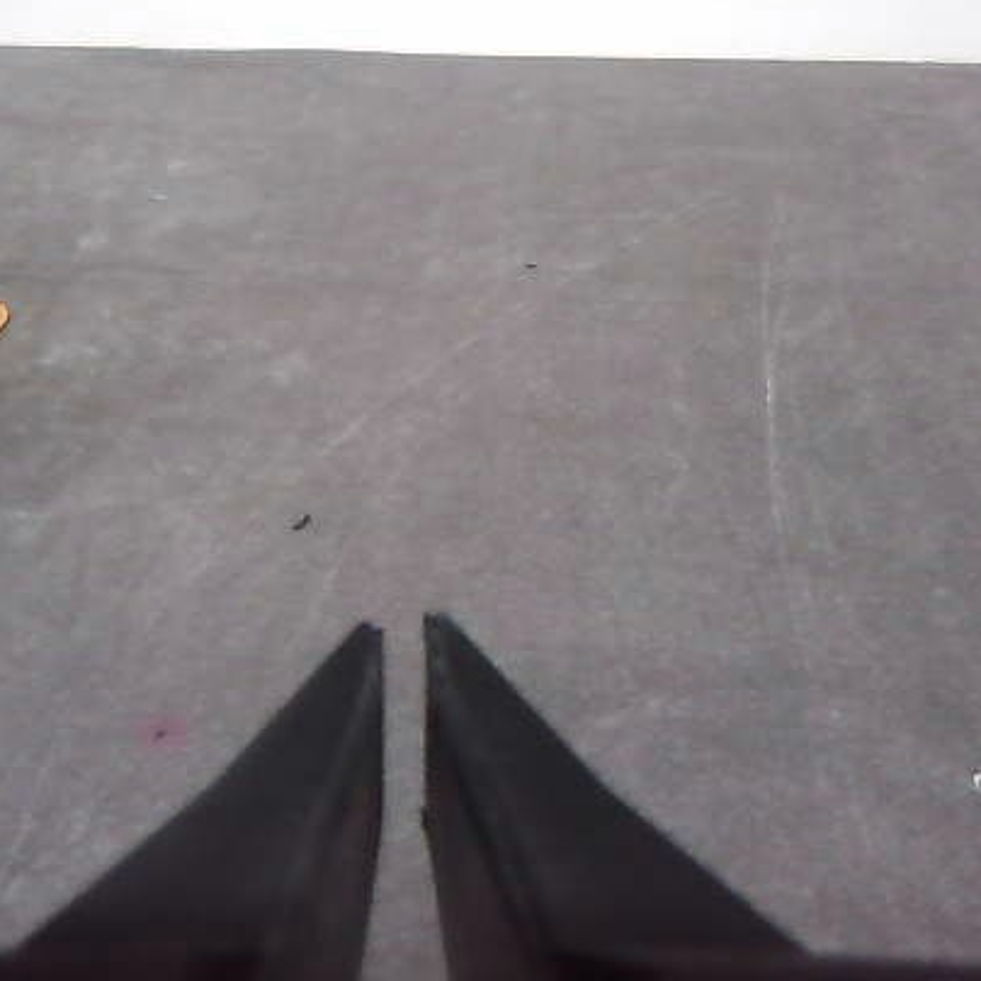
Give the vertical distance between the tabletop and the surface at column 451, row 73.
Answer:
0.0 cm.
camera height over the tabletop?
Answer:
20.5 cm.
